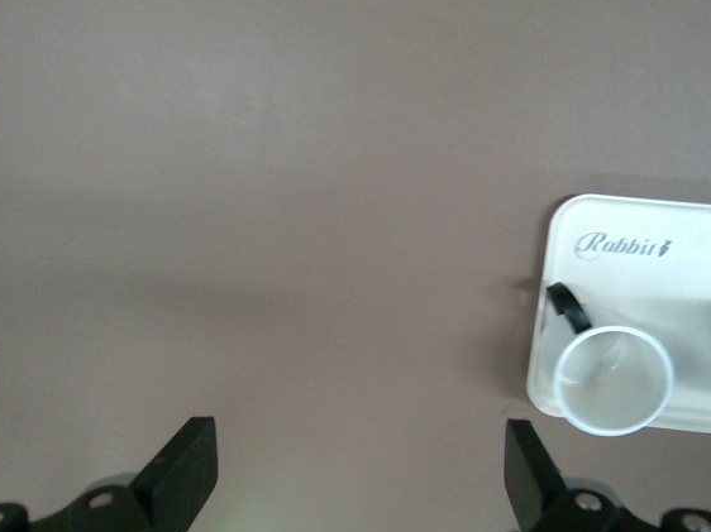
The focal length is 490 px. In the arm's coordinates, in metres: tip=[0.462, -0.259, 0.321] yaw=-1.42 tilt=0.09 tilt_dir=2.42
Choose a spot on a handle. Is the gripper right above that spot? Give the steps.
Handle: pixel (562, 298)
Where the gripper would land: (403, 275)
Error right in the picture ≈ 0.137 m
Error up in the picture ≈ -0.010 m
Picture right, in the arm's axes = (cos(yaw), sin(yaw)) = (cos(-1.42), sin(-1.42)) = (0.150, -0.989)
Picture up, in the arm's axes = (-sin(yaw), cos(yaw)) = (0.989, 0.150)
Move = error right × picture right + error up × picture up = 0.137 × (0.150, -0.989) + (-0.010) × (0.989, 0.150) = (0.011, -0.137) m
Target = tip + move = (0.462, -0.259) + (0.011, -0.137) = (0.473, -0.396) m
Length of the move = √(0.011² + (-0.137)²) = 0.137 m
Lined up (within 0.02 m)? 0.137 ≥ 0.02, so no
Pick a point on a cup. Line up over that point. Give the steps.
Cup: pixel (610, 372)
Where the gripper would land: (403, 275)
Error right in the picture ≈ 0.204 m
Error up in the picture ≈ -0.098 m
Picture right, in the arm's axes = (cos(yaw), sin(yaw)) = (cos(-1.42), sin(-1.42)) = (0.150, -0.989)
Picture up, in the arm's axes = (-sin(yaw), cos(yaw)) = (0.989, 0.150)
Move = error right × picture right + error up × picture up = 0.204 × (0.150, -0.989) + (-0.098) × (0.989, 0.150) = (-0.066, -0.216) m
Target = tip + move = (0.462, -0.259) + (-0.066, -0.216) = (0.396, -0.475) m
Length of the move = √((-0.066)² + (-0.216)²) = 0.226 m
Lined up before the move (within 0.02 m)? 0.226 ≥ 0.02, so no
